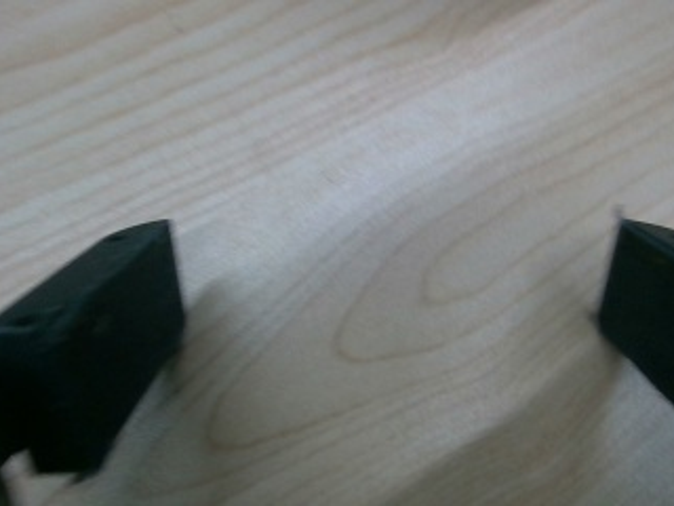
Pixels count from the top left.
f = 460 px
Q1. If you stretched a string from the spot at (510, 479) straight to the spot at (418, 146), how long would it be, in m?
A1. Roughly 0.074 m.

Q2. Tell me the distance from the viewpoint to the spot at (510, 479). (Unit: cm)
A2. Roughly 8.1 cm.

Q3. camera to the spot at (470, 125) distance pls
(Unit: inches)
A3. Roughly 4.4 in.

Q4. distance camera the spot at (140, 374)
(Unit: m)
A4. Roughly 0.074 m.

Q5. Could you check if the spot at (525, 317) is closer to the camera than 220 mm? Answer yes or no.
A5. Yes.

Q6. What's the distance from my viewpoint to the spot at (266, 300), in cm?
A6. Roughly 9.7 cm.

